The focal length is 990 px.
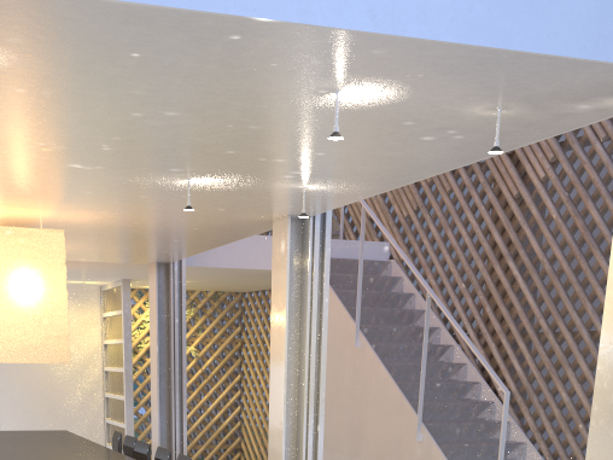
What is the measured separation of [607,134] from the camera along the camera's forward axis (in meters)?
4.74

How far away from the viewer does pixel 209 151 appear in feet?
8.68

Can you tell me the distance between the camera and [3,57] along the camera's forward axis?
6.19 feet

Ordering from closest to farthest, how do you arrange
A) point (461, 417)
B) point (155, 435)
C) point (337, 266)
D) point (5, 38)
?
point (5, 38) → point (461, 417) → point (155, 435) → point (337, 266)

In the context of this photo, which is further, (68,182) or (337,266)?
(337,266)

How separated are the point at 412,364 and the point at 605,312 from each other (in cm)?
309

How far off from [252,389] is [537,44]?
585 cm

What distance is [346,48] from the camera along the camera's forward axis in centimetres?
184

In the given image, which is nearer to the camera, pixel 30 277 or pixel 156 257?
pixel 30 277

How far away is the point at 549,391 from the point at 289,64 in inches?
126

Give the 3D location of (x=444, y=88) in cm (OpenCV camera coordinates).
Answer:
(24, -22, 208)

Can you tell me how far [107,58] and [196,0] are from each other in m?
0.29

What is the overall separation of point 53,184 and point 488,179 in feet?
9.32

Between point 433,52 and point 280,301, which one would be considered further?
point 280,301

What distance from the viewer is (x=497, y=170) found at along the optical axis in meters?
5.34

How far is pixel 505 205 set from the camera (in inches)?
211

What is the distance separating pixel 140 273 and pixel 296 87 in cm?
418

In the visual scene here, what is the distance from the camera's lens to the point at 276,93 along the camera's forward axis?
2115 mm

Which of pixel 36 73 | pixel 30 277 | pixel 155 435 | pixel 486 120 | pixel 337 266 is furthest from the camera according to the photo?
pixel 337 266

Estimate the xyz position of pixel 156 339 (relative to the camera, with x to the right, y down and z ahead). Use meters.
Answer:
(-0.76, 0.50, 5.37)

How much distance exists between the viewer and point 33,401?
274 inches

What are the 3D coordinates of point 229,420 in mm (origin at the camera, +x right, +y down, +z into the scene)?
(-553, 1279, 7603)

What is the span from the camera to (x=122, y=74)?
1.99 m
